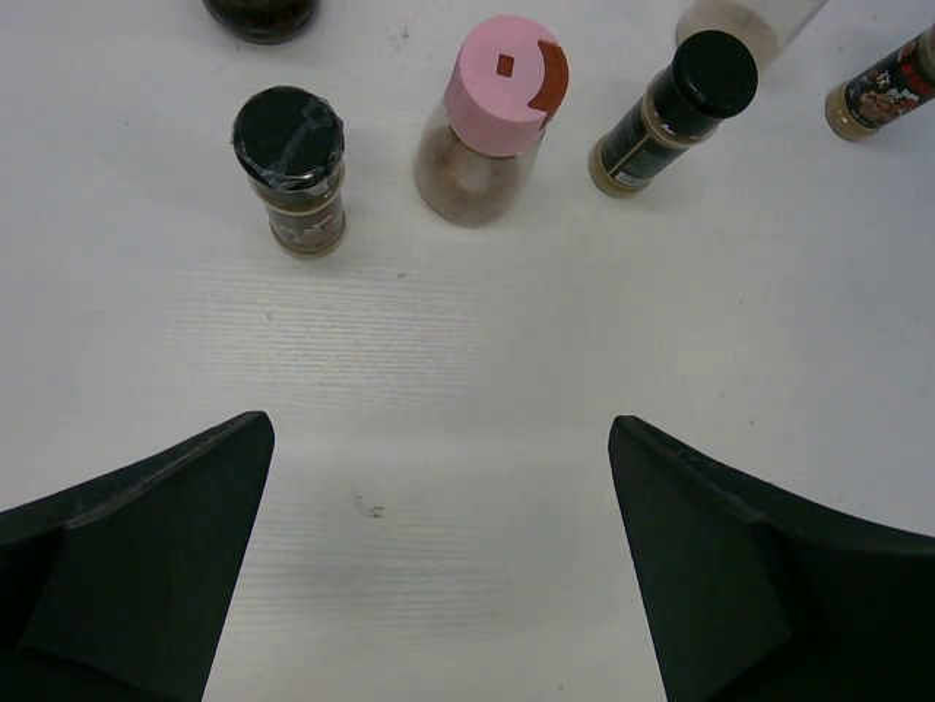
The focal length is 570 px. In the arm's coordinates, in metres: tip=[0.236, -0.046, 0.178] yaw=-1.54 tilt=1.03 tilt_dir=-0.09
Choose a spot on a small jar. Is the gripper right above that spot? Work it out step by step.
Small jar: pixel (482, 138)
Where the gripper would land: (392, 431)
Offset right in the image ≈ 0.029 m
Offset up in the image ≈ 0.122 m
Image right, in the arm's axes = (cos(yaw), sin(yaw)) = (cos(-1.54), sin(-1.54)) = (0.031, -1.000)
Image up, in the arm's axes = (-sin(yaw), cos(yaw)) = (1.000, 0.031)
Move = offset right × image right + offset up × image up = 0.029 × (0.031, -1.000) + 0.122 × (1.000, 0.031) = (0.123, -0.025) m
Goal = tip + move = (0.236, -0.046) + (0.123, -0.025) = (0.359, -0.071) m
Distance to move = √(0.123² + (-0.025)²) = 0.126 m
Lined up (within 0.02 m)? 0.126 ≥ 0.02, so no
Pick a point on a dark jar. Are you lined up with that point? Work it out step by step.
Dark jar: pixel (254, 21)
Where the gripper would land: (392, 431)
Offset right in the image ≈ -0.079 m
Offset up in the image ≈ 0.212 m
Image right, in the arm's axes = (cos(yaw), sin(yaw)) = (cos(-1.54), sin(-1.54)) = (0.031, -1.000)
Image up, in the arm's axes = (-sin(yaw), cos(yaw)) = (1.000, 0.031)
Move = offset right × image right + offset up × image up = -0.079 × (0.031, -1.000) + 0.212 × (1.000, 0.031) = (0.210, 0.086) m
Goal = tip + move = (0.236, -0.046) + (0.210, 0.086) = (0.446, 0.040) m
Distance to move = √(0.210² + 0.086²) = 0.227 m
Lined up (within 0.02 m)? 0.227 ≥ 0.02, so no
